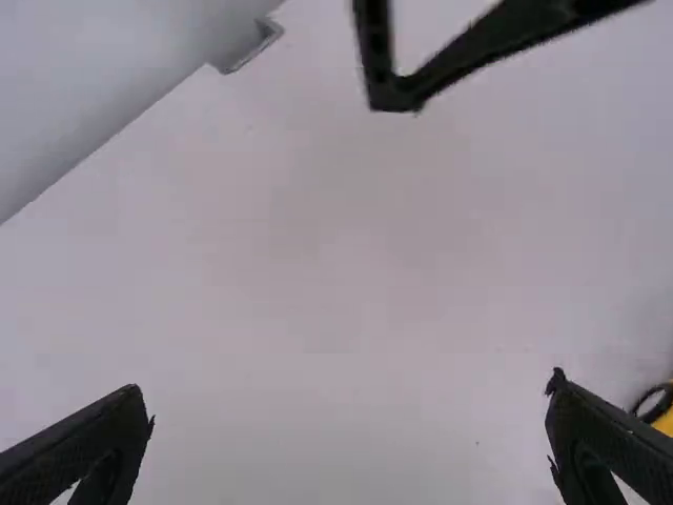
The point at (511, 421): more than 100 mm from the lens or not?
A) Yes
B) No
A
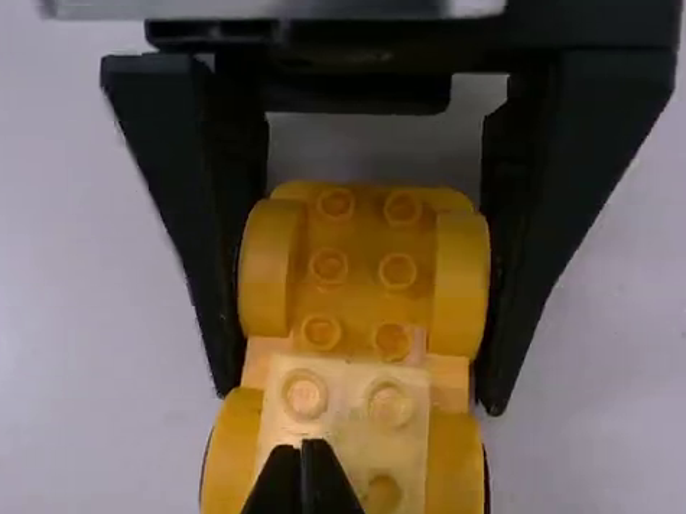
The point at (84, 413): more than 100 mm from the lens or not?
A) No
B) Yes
B
